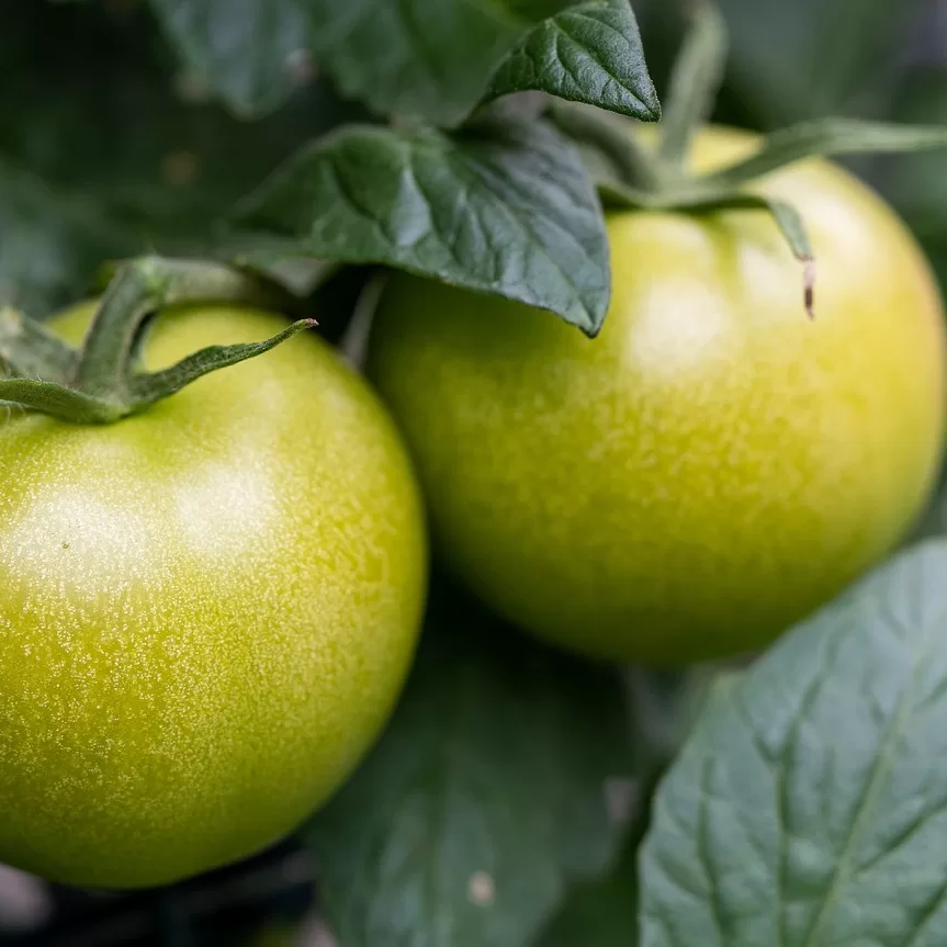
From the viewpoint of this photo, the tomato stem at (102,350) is 0.196 meters away.
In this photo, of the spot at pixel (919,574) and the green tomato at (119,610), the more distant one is the spot at pixel (919,574).
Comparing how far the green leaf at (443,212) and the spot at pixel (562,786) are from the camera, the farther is the spot at pixel (562,786).
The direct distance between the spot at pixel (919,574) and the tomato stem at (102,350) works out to 0.102 meters.
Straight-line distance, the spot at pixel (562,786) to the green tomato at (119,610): 0.084 meters.
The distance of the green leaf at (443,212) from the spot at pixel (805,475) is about 0.054 meters.
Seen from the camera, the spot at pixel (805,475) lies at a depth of 0.212 meters.
